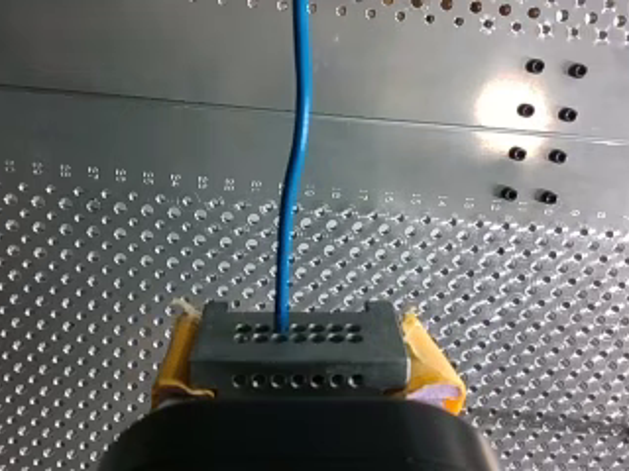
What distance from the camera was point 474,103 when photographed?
42.9cm

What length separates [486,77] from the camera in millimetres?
425

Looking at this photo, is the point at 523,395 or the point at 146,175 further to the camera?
the point at 523,395

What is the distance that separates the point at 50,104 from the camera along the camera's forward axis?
41.5cm

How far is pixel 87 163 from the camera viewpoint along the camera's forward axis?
427mm

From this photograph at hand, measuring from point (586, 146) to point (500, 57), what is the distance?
9.2 centimetres

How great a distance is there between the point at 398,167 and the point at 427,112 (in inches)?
1.71

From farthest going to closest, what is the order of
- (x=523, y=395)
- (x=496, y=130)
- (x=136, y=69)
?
(x=523, y=395), (x=496, y=130), (x=136, y=69)

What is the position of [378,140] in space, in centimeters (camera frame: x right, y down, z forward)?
(4.6, -6.9, 43.3)

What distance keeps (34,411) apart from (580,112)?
48.5 cm

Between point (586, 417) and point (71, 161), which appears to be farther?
point (586, 417)

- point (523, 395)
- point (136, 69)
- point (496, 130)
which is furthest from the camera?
point (523, 395)

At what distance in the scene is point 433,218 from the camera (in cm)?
45.2

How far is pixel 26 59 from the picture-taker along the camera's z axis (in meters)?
0.405

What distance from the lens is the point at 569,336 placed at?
486 mm

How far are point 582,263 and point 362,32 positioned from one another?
24.4 cm

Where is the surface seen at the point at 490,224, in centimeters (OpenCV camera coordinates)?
(13.3, -0.8, 45.6)

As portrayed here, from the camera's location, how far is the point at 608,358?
0.493 m

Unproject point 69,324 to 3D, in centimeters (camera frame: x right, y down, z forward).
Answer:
(-19.6, 7.2, 46.5)

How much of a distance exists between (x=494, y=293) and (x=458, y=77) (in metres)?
0.168

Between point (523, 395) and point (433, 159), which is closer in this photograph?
point (433, 159)

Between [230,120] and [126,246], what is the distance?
0.125 m

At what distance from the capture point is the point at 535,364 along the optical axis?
49.2 centimetres
